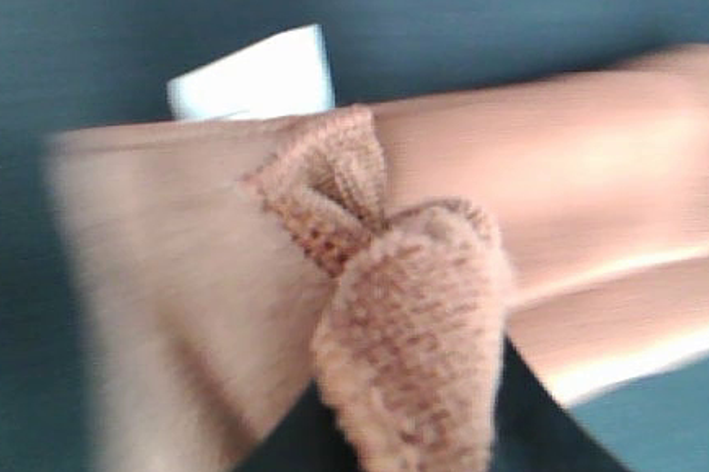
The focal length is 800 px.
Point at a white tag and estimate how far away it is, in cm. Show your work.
Position in the image: (254, 75)
Opposite edges: (169, 97), (328, 65)
Apparent span = √((328 − 169)² + (97 − 65)²) = 162 px
True span ≈ 4.2 cm
Distance = focal length × true span / apparent span = 800 × 4.2 / 162 = 20.7 cm
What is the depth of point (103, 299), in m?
0.186
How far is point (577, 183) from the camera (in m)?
0.209
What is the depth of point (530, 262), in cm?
20.2
